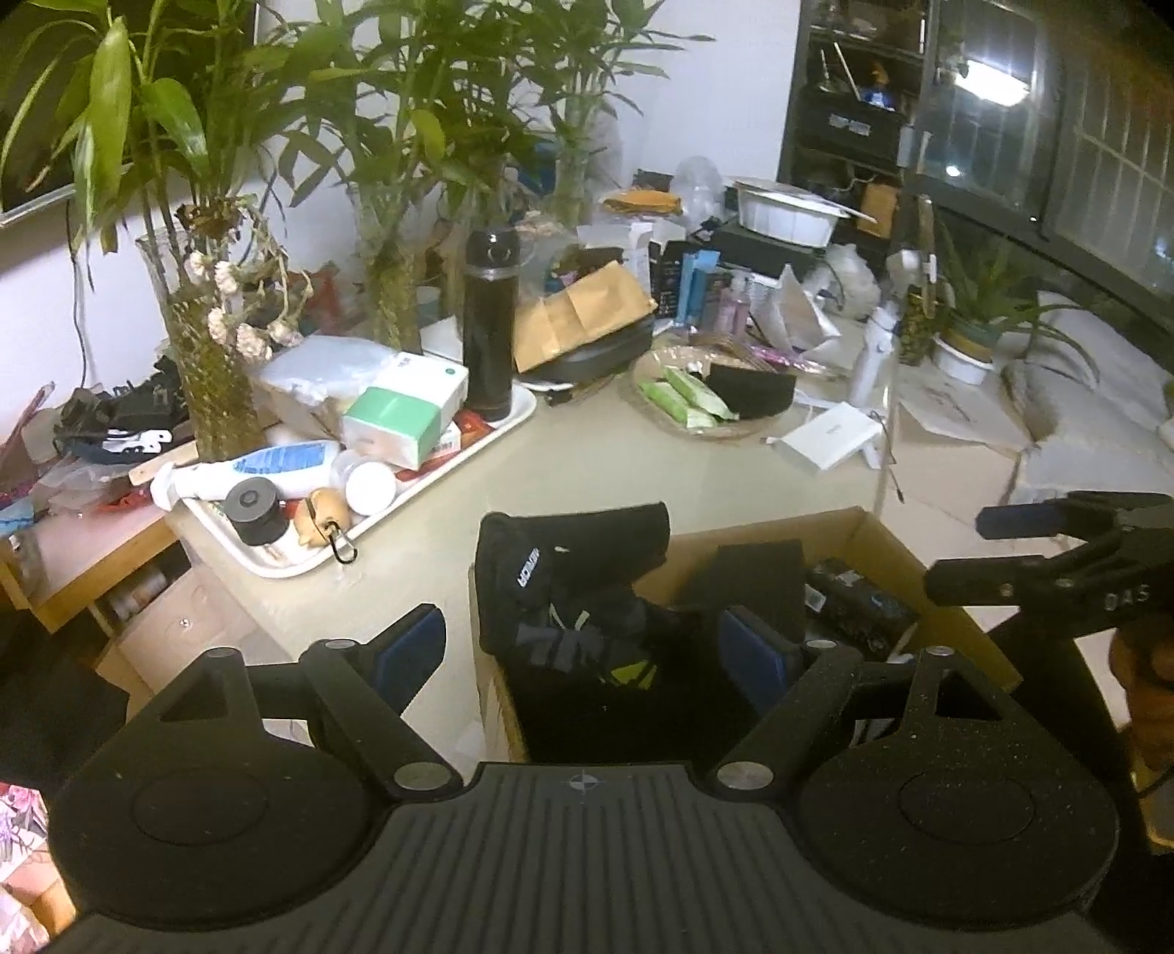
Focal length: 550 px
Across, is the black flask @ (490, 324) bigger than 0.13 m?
No

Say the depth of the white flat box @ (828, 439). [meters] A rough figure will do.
0.65 m or so.

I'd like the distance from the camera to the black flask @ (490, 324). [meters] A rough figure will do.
Around 0.58 m.

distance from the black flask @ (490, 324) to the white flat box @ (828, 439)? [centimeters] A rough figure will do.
Roughly 44 cm in a straight line.

